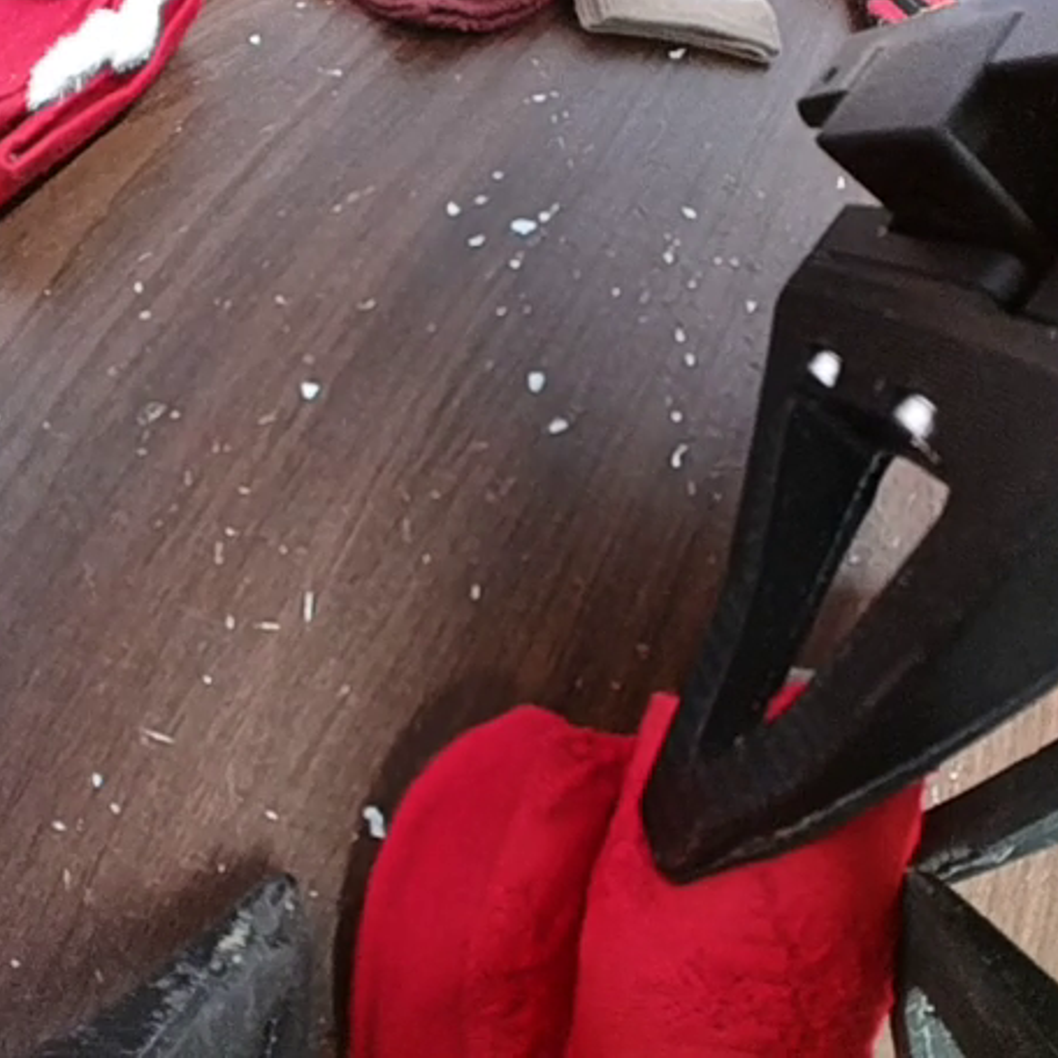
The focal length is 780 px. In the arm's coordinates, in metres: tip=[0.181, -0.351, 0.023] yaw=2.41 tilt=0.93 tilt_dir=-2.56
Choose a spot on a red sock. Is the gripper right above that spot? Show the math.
Red sock: at (525, 931)
Spot straight below the gripper: (596, 922)
Offset right in the picture ~ -0.010 m
Offset up in the picture ~ -0.001 m
Picture right, in the arm's axes = (cos(yaw), sin(yaw)) = (cos(2.41), sin(2.41)) = (-0.744, 0.668)
Picture up, in the arm's axes = (-sin(yaw), cos(yaw)) = (-0.668, -0.744)
Move = offset right * picture right + offset up * picture up = -0.010 * (-0.744, 0.668) + (-0.001) * (-0.668, -0.744) = (0.008, -0.006) m
Goal = tip + move = (0.181, -0.351) + (0.008, -0.006) = (0.189, -0.357) m
Distance to move = sqrt(0.008**2 + (-0.006)**2) = 0.010 m
Lined up (within 0.02 m)? 0.010 < 0.02, so yes
